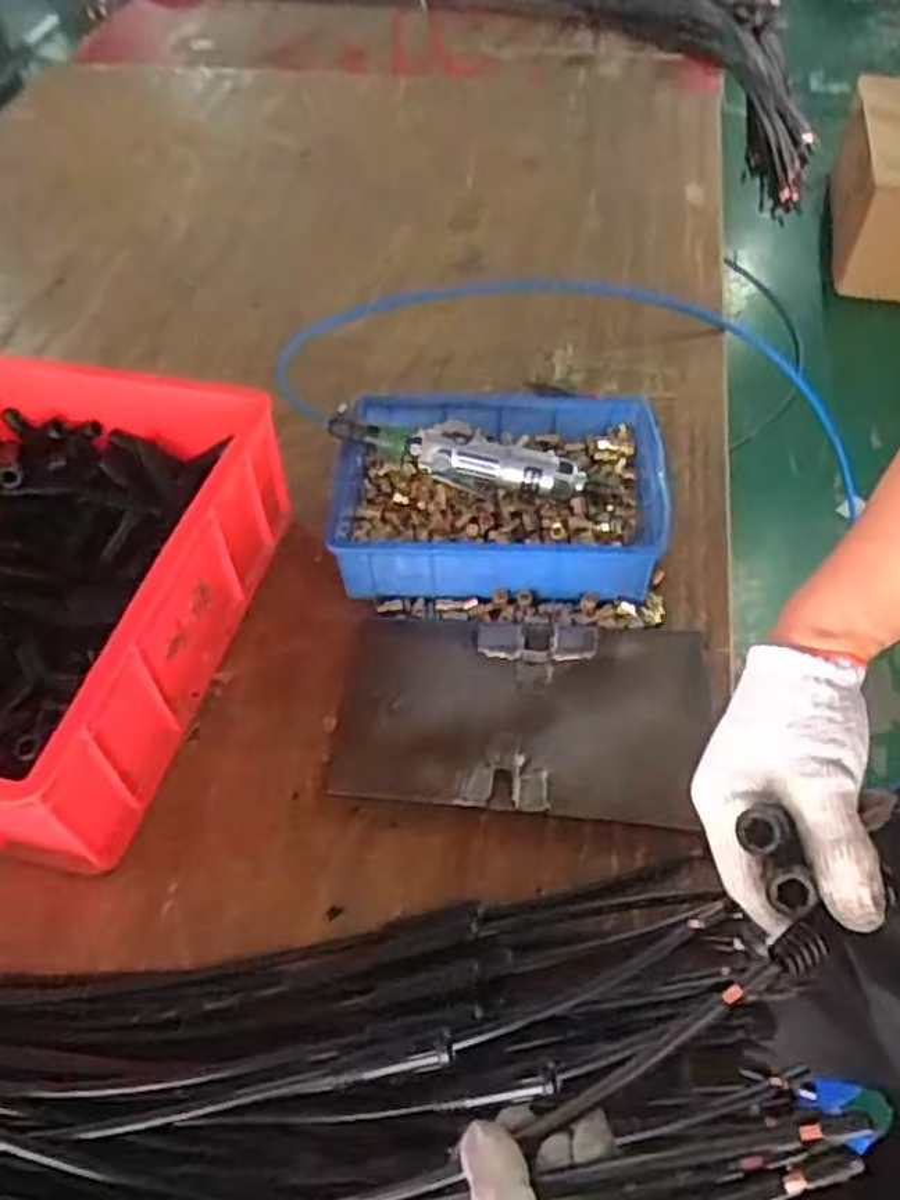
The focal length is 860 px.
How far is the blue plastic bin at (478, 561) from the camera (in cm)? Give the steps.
Endpoints: (331, 494), (670, 501)
Actual span ≈ 31.7 cm
Span in the image = √((670 − 331)² + (501 − 494)²) = 339 px
Depth = focal length × actual span / span in the image = 860 × 31.7 / 339 = 80.4 cm
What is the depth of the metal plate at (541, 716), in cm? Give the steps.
Endpoints: (343, 691), (712, 729)
Actual span ≈ 30.1 cm
Span in the image = √((712 − 343)² + (729 − 691)²) = 371 px
Depth = focal length × actual span / span in the image = 860 × 30.1 / 371 = 69.8 cm
